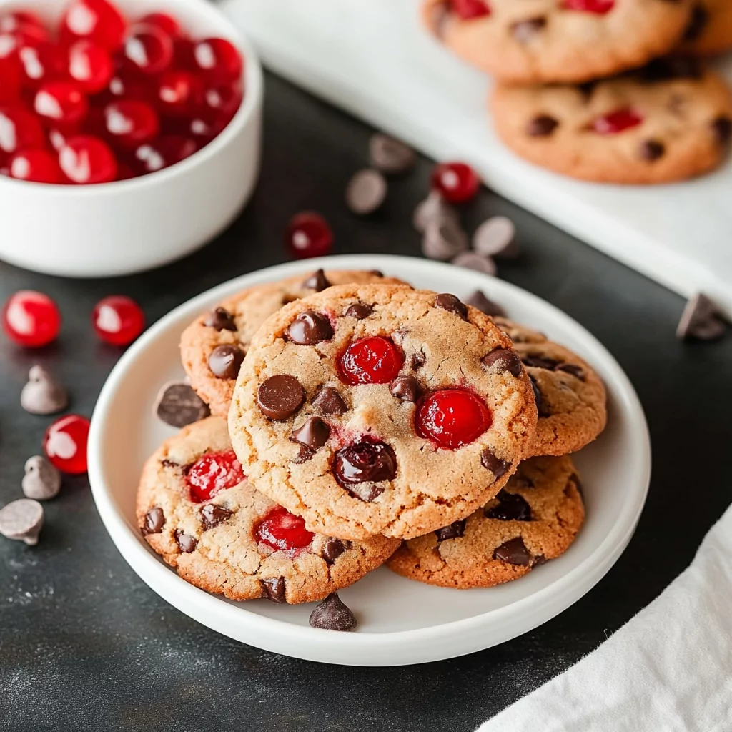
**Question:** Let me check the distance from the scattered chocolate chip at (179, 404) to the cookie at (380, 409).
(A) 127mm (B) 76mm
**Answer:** (B) 76mm

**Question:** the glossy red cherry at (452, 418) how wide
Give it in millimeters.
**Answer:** 19mm

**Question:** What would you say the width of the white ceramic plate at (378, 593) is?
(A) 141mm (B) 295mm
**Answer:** (A) 141mm

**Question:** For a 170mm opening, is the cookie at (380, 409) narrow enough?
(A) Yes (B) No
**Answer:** (A) Yes

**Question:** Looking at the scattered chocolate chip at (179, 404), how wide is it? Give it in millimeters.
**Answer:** 13mm

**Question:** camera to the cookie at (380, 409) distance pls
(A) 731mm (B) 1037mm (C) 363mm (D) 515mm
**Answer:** (C) 363mm

